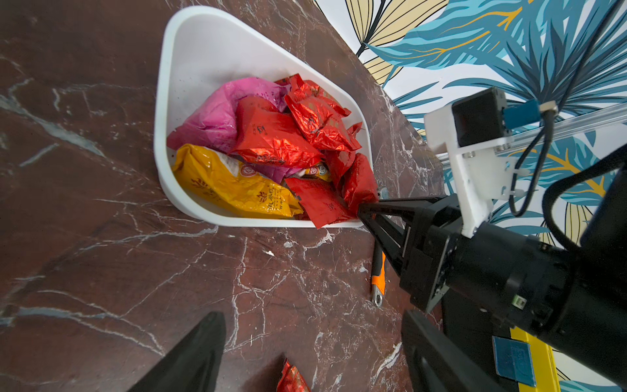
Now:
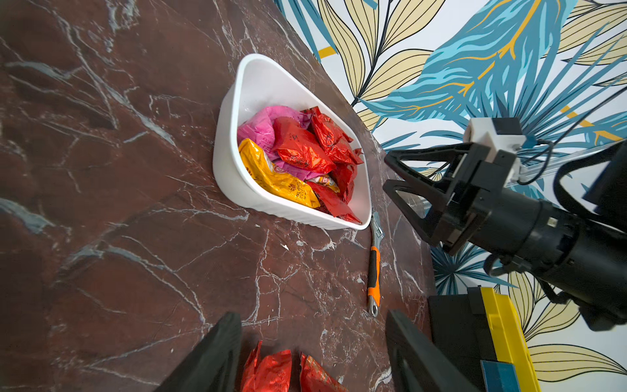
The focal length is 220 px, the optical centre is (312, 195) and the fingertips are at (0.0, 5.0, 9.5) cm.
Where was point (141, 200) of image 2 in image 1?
[60, 240]
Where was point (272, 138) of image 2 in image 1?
[232, 132]
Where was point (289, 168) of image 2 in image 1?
[262, 165]
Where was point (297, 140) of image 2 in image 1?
[264, 133]
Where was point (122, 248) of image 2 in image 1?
[40, 307]
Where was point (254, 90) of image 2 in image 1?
[210, 59]
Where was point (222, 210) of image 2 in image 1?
[182, 227]
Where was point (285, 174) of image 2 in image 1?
[255, 178]
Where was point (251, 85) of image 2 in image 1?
[203, 53]
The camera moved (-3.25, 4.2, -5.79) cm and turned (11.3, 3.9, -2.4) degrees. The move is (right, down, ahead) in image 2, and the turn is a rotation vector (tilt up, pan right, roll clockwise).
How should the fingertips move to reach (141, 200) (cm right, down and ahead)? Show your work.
Same point in image 1: (60, 240)
Lens distortion: small
Without the rotation = (60, 240) rotated by (-11.3, -3.9, 2.4) degrees = (2, 281)
Parallax in x = 2 − 141 = -139 px
Pixels from centre = 2 − 312 = -310 px
Depth = (focal length × move right − pixels from centre × move ahead) ÷ parallax = (220 × (-3.25) − (-310) × (-5.79)) ÷ (-139) = (-715 − 1794.9) ÷ (-139) = -2509.9 ÷ (-139) = 18.1 cm
Right of the camera = (x − centre x) × depth ÷ focal length = (141 − 312) × 18.1 ÷ 220 = -14.1 cm
Down from the camera = (y − centre y) × depth ÷ focal length = (200 − 195) × 18.1 ÷ 220 = 0.4 cm
Offset = (right, down, depth) − fingertips = (-14.1, 0.4, 18.1) − (0.0, 5.0, 9.5) = (-14.1, -4.6, 8.6) cm
Between the fingers? no
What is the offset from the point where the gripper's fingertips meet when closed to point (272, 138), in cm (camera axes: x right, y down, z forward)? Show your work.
Same point in image 1: (232, 132)
Lens distortion: small
Without the rotation = (232, 132) rotated by (-11.3, -3.9, 2.4) degrees = (220, 172)
Parallax in x = 220 − 272 = -52 px
Pixels from centre = 220 − 312 = -92 px
Depth = (focal length × move right − pixels from centre × move ahead) ÷ parallax = (220 × (-3.25) − (-92) × (-5.79)) ÷ (-52) = (-715 − 532.68) ÷ (-52) = -1247.68 ÷ (-52) = 24.0 cm
Right of the camera ≈ -4.4 cm
Down from the camera ≈ -5.8 cm
Offset = (right, down, depth) − fingertips = (-4.4, -5.8, 24.0) − (0.0, 5.0, 9.5) = (-4.4, -10.8, 14.5) cm
Between the fingers? no
